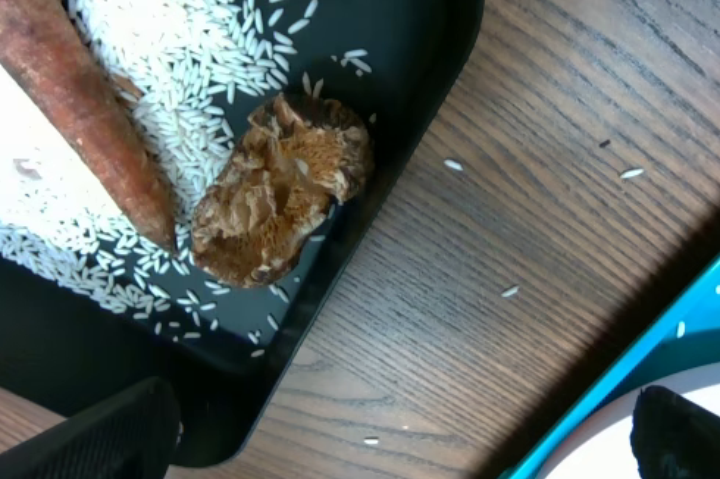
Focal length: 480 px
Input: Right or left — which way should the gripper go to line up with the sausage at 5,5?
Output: left
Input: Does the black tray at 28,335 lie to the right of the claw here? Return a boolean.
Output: false
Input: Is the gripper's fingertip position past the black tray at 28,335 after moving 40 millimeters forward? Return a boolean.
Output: false
